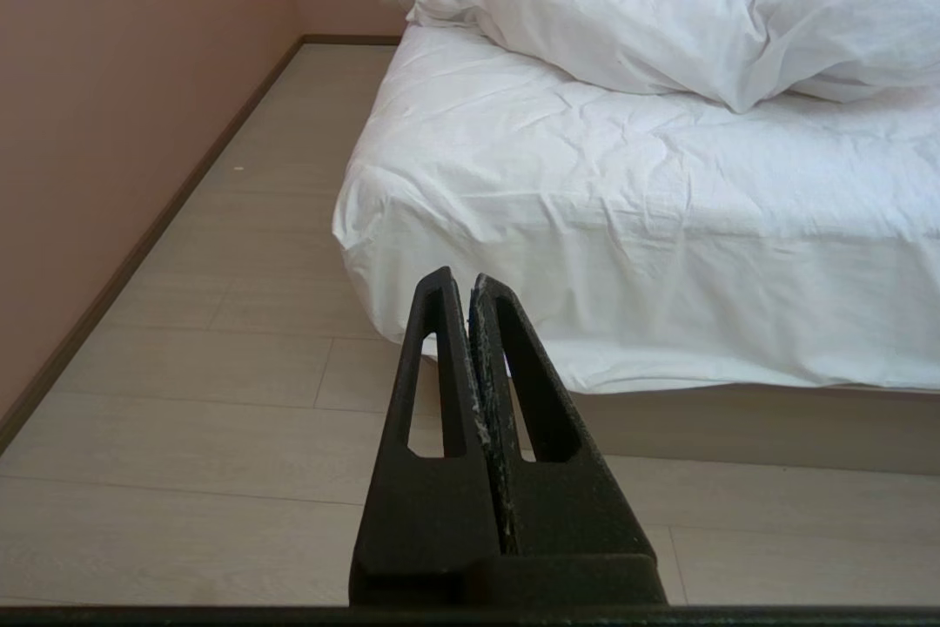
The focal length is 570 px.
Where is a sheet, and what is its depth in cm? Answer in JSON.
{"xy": [724, 246], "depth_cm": 63.7}
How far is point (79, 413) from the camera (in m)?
1.101
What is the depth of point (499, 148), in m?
0.679
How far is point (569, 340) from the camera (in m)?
0.754
